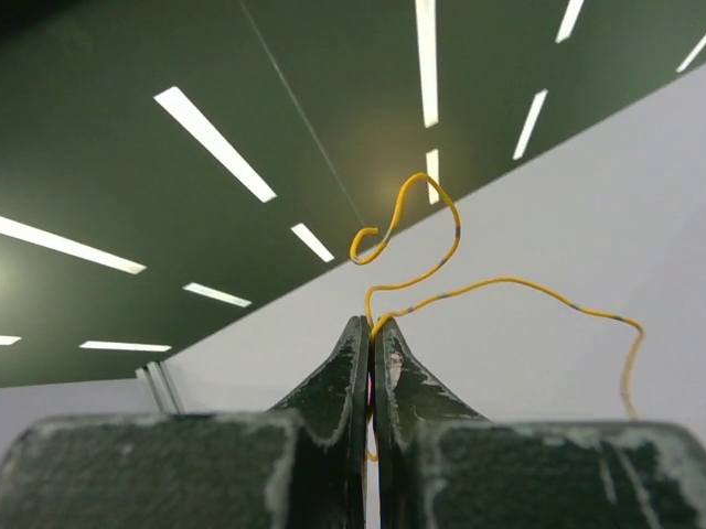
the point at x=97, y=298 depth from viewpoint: 118.6 centimeters
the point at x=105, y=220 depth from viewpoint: 112.5 centimeters
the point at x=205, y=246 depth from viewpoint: 112.5 centimeters
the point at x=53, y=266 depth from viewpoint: 117.4 centimeters
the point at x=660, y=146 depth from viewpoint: 66.4 centimeters
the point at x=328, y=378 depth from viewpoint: 9.5 centimeters
